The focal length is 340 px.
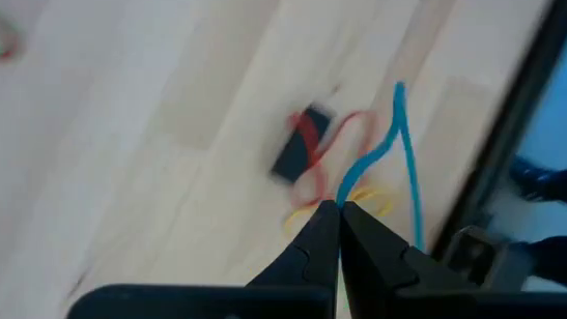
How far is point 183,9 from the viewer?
23.9 cm

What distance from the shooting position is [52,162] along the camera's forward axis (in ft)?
0.78

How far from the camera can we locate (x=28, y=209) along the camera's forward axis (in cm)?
23.9

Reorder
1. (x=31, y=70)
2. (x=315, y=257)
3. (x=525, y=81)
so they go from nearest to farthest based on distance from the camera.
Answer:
(x=315, y=257), (x=31, y=70), (x=525, y=81)

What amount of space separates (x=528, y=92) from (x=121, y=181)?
1.038ft

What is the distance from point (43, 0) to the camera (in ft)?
0.77

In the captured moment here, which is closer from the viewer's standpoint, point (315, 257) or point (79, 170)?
point (315, 257)

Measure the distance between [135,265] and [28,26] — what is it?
181 millimetres

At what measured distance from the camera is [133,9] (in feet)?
0.78

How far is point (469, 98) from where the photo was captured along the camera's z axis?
0.26 metres

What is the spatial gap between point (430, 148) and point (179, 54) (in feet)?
0.66

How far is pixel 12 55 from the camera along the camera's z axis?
0.23 meters

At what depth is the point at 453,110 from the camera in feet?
0.84

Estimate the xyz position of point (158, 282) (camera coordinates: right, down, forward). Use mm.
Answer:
(-91, 89, 247)

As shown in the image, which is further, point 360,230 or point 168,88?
point 168,88

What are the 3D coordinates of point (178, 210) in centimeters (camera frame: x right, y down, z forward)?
(-7.5, 3.7, 24.6)

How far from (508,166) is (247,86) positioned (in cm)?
21.4
